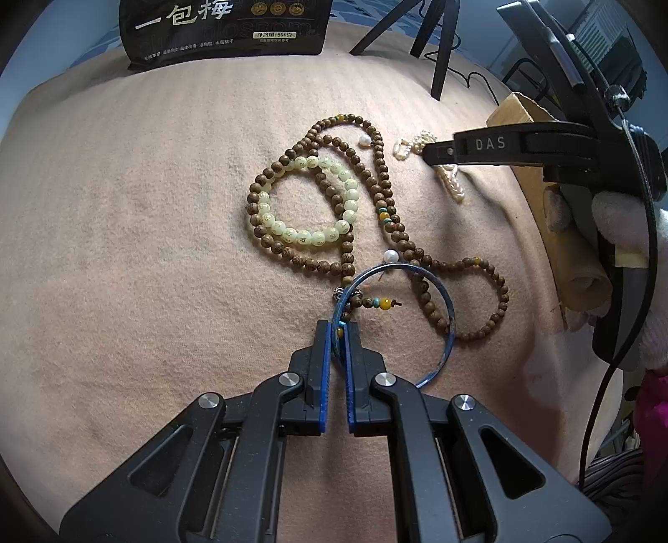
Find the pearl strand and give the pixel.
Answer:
(452, 186)

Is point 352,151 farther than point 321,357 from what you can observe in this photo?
Yes

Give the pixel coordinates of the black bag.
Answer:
[225, 29]

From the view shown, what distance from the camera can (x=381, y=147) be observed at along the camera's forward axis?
17.0 centimetres

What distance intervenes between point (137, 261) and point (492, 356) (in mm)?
222

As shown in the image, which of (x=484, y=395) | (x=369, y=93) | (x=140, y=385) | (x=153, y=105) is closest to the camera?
(x=140, y=385)

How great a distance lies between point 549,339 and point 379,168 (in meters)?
0.203

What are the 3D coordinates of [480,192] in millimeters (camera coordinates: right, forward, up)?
(126, 190, 61)

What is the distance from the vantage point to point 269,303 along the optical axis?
0.121m

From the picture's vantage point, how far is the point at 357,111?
18.9cm

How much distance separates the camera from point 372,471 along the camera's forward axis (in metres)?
0.100

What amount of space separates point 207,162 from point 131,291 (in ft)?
0.296

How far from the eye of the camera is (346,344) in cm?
10.2

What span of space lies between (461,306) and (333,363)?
0.285 feet

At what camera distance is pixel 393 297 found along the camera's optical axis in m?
0.137

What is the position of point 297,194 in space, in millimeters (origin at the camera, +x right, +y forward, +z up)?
(-22, 146, 40)

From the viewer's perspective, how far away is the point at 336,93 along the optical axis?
0.637ft

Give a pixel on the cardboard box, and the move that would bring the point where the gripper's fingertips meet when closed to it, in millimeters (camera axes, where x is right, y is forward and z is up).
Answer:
(538, 196), offset (205, 60, 102)

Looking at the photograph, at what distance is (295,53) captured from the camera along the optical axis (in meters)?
0.213

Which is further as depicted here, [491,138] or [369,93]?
[369,93]
